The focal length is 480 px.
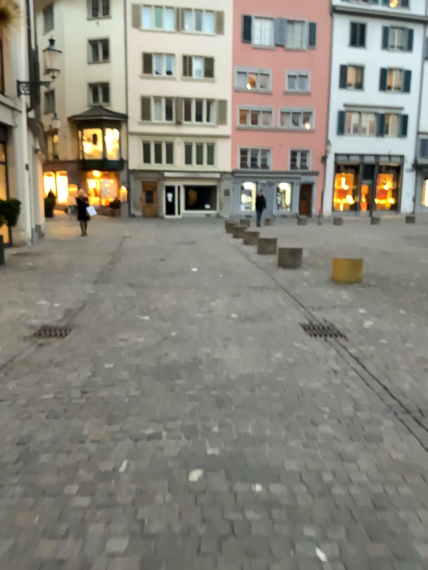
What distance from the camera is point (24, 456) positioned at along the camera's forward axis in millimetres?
2547

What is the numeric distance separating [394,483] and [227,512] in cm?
88

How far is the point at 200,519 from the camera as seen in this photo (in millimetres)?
2049

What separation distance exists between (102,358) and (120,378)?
0.54 m

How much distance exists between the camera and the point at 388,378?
3.85 metres

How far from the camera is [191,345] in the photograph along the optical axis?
4.56m

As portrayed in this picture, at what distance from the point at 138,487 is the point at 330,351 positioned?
2.71m

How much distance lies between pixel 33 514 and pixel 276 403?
5.66ft

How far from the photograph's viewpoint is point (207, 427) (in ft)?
9.48

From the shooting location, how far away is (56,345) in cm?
455

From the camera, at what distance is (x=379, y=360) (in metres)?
4.29

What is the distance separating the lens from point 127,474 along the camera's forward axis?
2367mm

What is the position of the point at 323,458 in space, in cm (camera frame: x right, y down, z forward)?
(59, 97, 259)

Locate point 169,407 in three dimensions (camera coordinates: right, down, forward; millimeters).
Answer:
(-289, 852, 3168)

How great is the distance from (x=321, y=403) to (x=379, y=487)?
3.31ft

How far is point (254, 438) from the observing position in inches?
109

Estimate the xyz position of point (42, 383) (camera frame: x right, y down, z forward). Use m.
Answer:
(-1.28, 0.78, 3.60)
